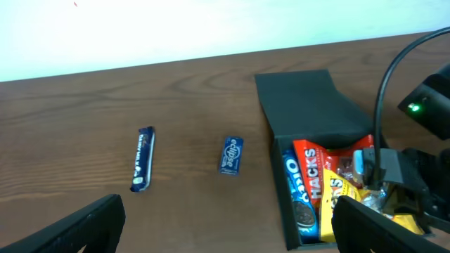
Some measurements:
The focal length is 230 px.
Prompt: In the real world, how long is the blue Cadbury Dairy Milk bar located at (x=232, y=152)? (in cm)
Response: Roughly 7.9 cm.

Prompt: The blue Cadbury Dairy Milk bar located at (x=232, y=152) width? (in cm)
Response: Roughly 3.8 cm.

